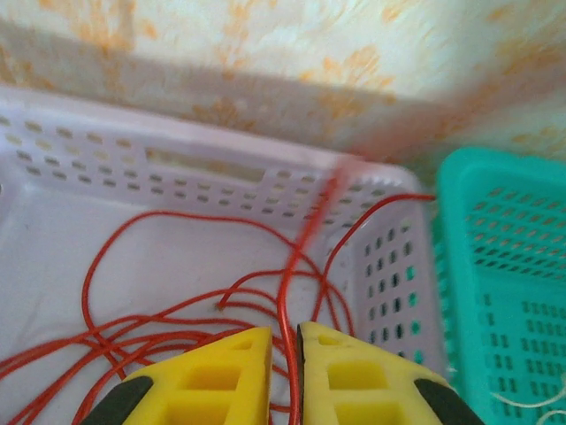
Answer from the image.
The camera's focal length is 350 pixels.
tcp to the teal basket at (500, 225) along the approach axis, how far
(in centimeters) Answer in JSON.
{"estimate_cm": 13.9}
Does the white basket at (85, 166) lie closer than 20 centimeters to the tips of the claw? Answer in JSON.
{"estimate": true}
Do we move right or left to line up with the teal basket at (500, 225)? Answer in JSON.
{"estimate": "right"}
